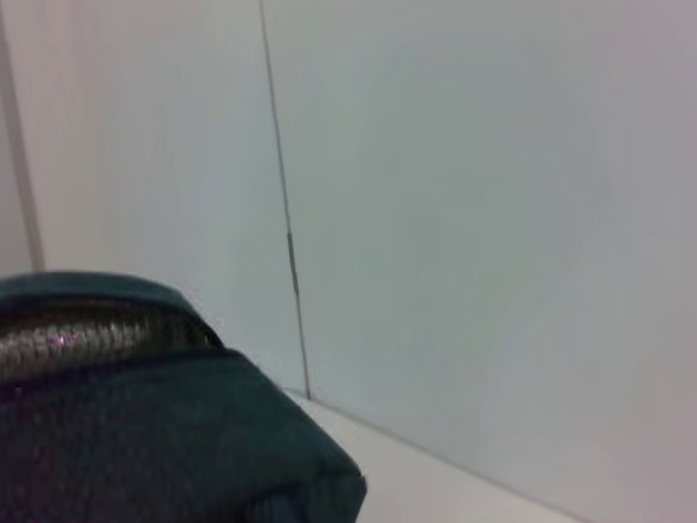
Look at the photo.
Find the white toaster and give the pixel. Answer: no white toaster in view
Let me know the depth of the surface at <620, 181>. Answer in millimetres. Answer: around 331mm
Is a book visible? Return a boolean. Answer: false
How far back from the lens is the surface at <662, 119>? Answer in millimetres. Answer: around 310mm
